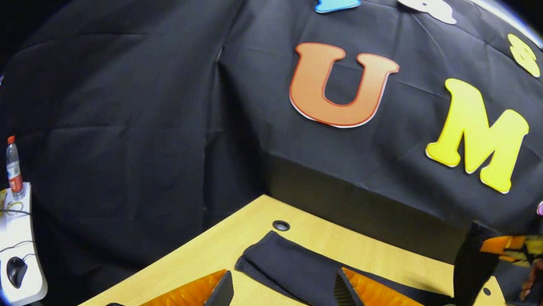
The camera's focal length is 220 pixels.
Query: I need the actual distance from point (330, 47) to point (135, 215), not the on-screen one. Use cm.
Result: 88.7 centimeters
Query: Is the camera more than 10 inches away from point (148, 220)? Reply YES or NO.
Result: YES
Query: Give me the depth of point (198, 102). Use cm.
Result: 66.8 centimeters
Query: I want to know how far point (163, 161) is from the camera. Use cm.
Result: 64.0 centimeters
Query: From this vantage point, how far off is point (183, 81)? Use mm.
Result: 620 millimeters
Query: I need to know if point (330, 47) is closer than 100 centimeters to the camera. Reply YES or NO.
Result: YES
